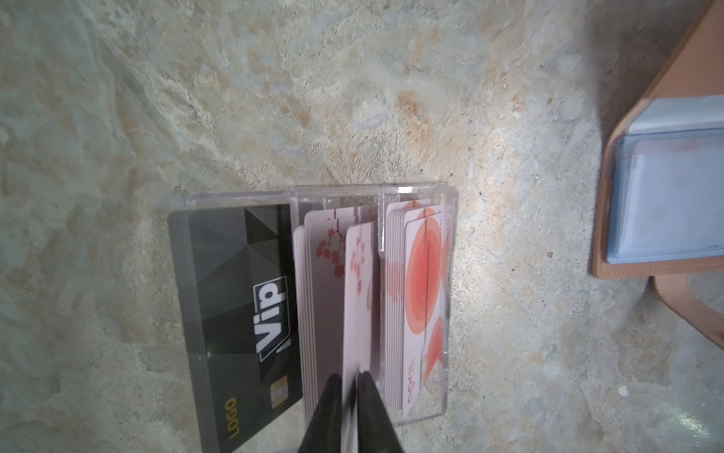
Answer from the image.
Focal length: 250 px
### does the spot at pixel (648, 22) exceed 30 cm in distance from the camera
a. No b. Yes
a

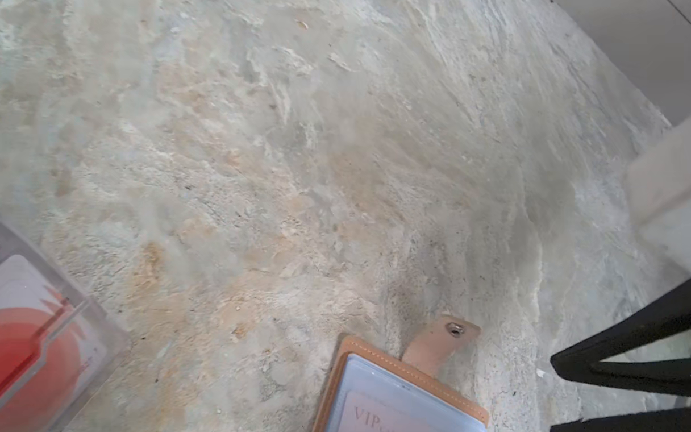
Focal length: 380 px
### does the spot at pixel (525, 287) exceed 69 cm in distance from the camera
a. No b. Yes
a

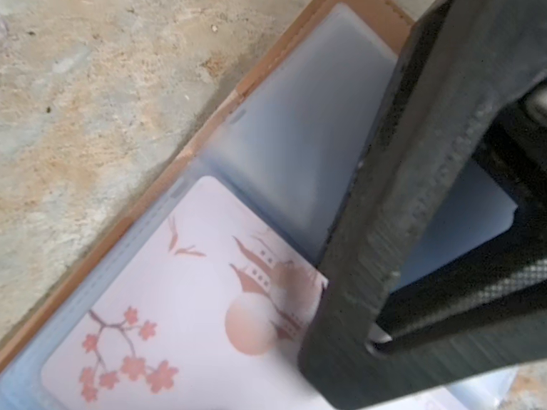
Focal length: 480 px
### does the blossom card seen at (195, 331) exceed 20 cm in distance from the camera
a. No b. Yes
a

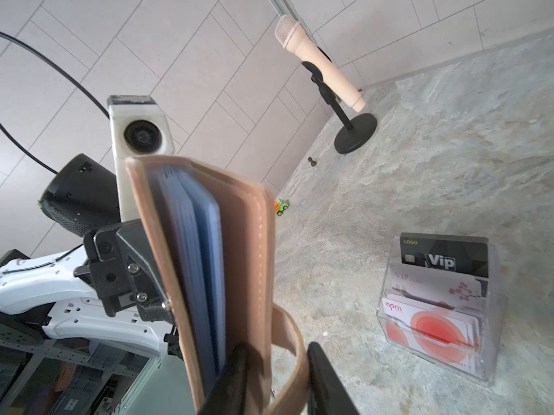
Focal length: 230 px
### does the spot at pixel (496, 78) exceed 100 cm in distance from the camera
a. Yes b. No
b

